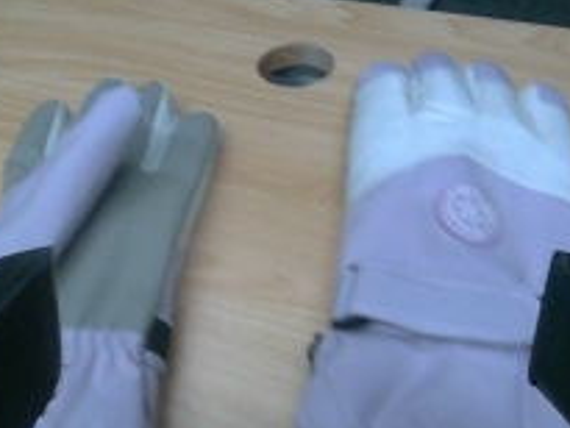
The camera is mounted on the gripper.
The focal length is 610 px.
1. what depth is pixel 237,229 at
(1) 139.7 centimetres
(2) 30.4 centimetres
(3) 65.2 centimetres
2
2. how far is pixel 282,109 from pixel 207,215 in real life
(1) 23.5 centimetres
(2) 9.3 centimetres
(3) 37.4 centimetres
(4) 14.8 centimetres
2
3. What's the z-distance of pixel 207,215 from the camera?
(1) 31.1 centimetres
(2) 18.2 centimetres
(3) 10.6 centimetres
(4) 53.4 centimetres
1
4. Of pixel 282,109 and pixel 70,359, which sits deeper in the scene?
(1) pixel 70,359
(2) pixel 282,109
2
5. What's the additional depth of pixel 126,51 compared with pixel 529,334?
(1) 10.3 centimetres
(2) 5.0 centimetres
(3) 21.0 centimetres
(4) 2.5 centimetres
3
